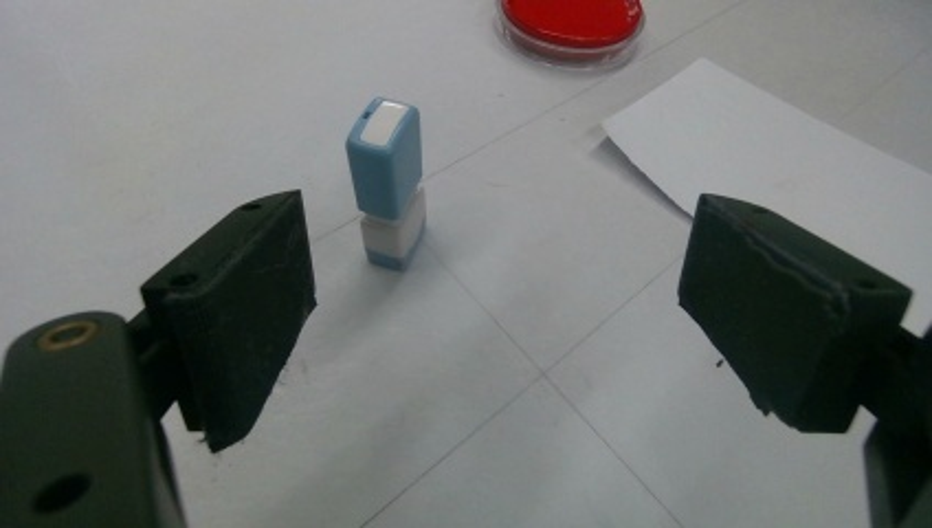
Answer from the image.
Input: Determine the 3D coordinates of the red disc in the camera frame, defined as x right, y down, z forward, and express them in centimeters.
Output: [6.2, -12.2, 24.3]
